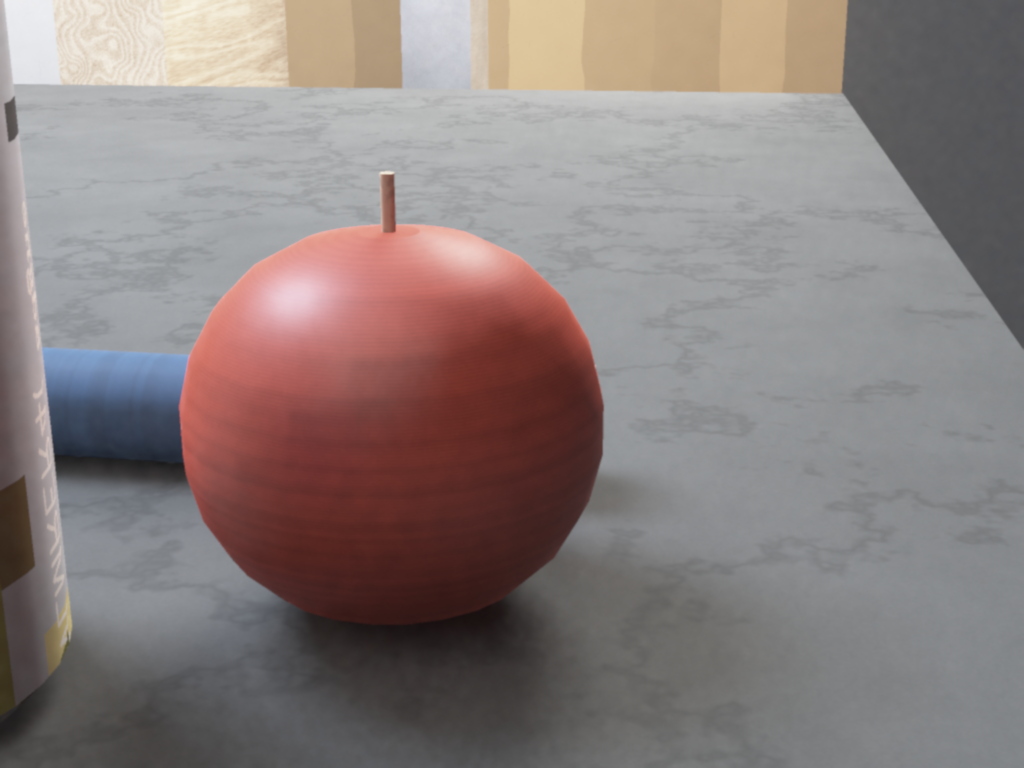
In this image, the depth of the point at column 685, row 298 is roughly 48.0 centimetres.
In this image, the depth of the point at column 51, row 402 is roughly 32.9 centimetres.
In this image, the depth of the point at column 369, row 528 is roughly 23.0 centimetres.
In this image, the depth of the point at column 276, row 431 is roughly 23.0 centimetres.
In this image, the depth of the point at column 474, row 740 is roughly 22.8 centimetres.
